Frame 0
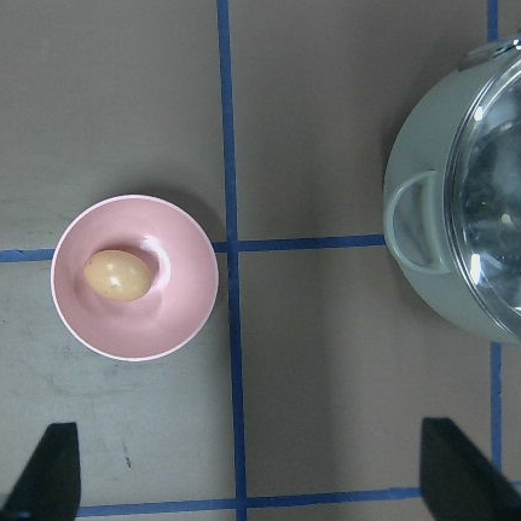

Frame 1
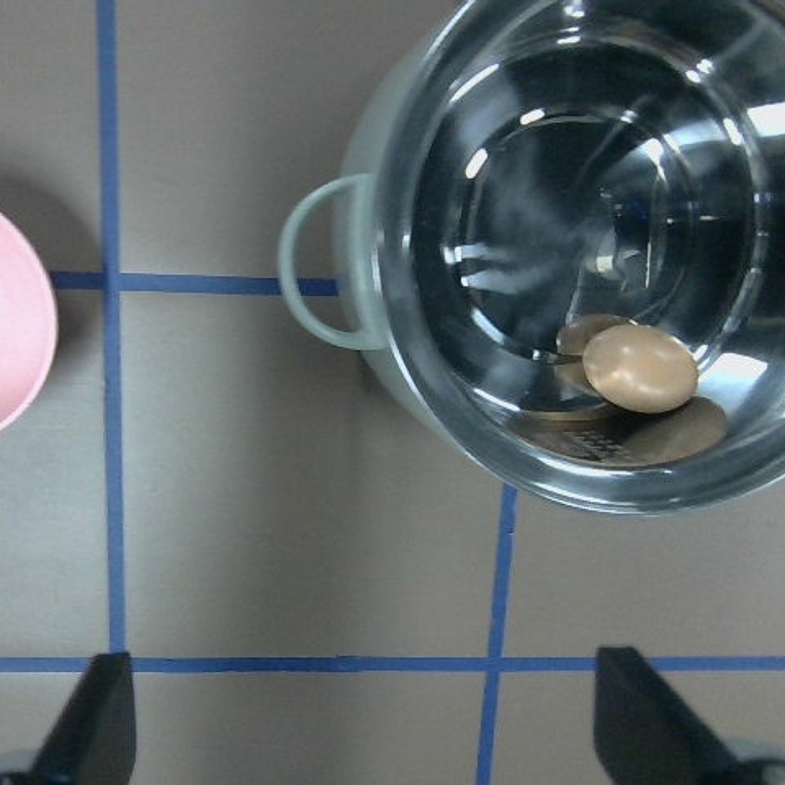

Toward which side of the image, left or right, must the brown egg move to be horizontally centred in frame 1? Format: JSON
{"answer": "left"}
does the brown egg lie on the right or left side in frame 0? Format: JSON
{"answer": "left"}
